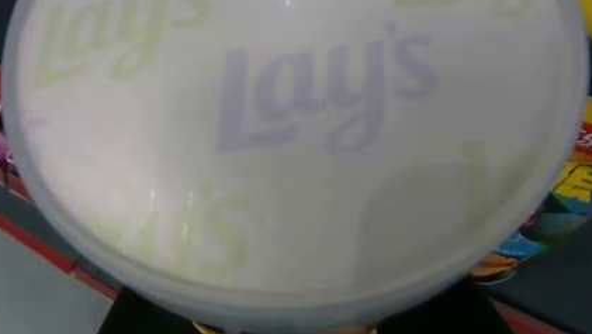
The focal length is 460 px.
**am i right that the spot at (504, 265) is further from camera than the spot at (41, 303)**
No

**What's the camera's distance to the spot at (21, 250) (m)?**
Roughly 1.266 m

**In terms of depth, which comes first from the camera: the spot at (533, 317) or the spot at (588, 175)?**
The spot at (588, 175)

**What's the as-the-crow-flies distance from the spot at (504, 265) to the spot at (588, 175) (m)?**
Roughly 0.101 m

**Depth reading at the spot at (502, 299) (m)?**
Roughly 0.322 m

**What's the depth to the spot at (505, 261) (m)?**
Roughly 0.292 m

**Distance, the spot at (41, 303) to the spot at (21, 250) (m)?**
Roughly 0.179 m

